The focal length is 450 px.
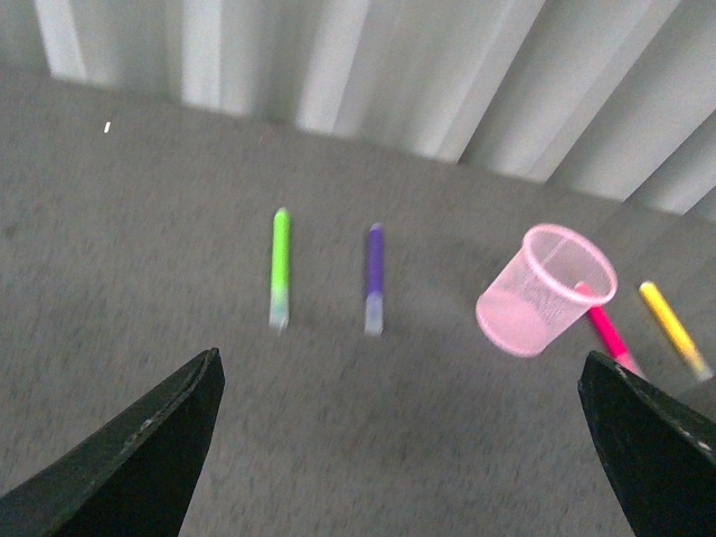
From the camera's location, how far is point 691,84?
0.580m

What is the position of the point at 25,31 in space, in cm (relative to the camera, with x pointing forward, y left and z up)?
(51.7, 38.7, 28.3)

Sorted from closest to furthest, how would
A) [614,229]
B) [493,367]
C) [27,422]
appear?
[27,422] < [493,367] < [614,229]

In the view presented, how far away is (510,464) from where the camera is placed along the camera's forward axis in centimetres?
35.1

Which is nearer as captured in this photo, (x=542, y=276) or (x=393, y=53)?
(x=542, y=276)

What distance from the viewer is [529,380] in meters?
0.415

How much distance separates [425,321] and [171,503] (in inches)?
14.18

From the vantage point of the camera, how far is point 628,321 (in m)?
0.523

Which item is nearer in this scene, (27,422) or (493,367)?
(27,422)

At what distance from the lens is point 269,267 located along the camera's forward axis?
16.20 inches

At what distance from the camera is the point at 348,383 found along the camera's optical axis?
35.5cm

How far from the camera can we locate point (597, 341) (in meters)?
0.484

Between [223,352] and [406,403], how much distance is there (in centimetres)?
15.0

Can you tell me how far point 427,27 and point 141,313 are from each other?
0.470 meters

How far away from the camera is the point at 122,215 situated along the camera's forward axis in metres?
0.401

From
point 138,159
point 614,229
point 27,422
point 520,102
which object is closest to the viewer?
point 27,422

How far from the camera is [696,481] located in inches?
2.76

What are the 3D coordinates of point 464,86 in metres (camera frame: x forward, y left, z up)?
(0.562, -0.135, 0.238)

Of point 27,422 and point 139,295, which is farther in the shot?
point 139,295

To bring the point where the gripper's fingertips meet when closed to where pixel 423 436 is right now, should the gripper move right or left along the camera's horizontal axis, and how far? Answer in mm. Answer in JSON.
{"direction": "right", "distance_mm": 42}

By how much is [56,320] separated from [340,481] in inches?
9.11

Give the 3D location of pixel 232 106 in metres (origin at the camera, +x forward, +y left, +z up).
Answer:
(0.566, 0.160, 0.214)

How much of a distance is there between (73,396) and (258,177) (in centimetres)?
29.1

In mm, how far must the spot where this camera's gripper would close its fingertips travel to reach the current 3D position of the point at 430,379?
293

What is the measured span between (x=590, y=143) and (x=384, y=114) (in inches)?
12.36

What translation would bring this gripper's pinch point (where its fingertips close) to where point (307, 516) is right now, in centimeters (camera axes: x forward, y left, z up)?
(18.0, 4.1, -13.2)

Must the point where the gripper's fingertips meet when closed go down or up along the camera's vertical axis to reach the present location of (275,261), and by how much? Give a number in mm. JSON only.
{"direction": "up", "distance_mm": 34}
